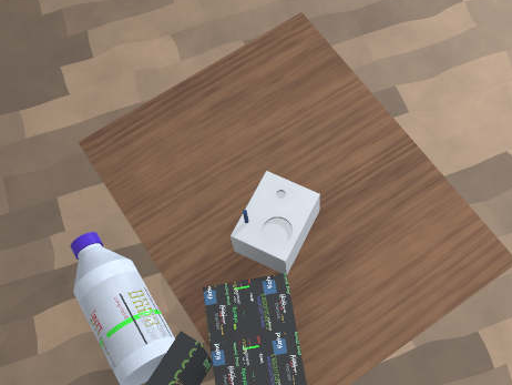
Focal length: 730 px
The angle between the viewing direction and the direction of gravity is 24°.
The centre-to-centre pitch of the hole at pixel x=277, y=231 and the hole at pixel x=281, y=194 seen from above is 1.6 inches.
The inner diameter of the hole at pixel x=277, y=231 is 1.2 inches.
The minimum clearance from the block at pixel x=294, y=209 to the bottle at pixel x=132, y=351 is 3.8 inches.
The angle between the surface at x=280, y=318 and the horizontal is 0°.
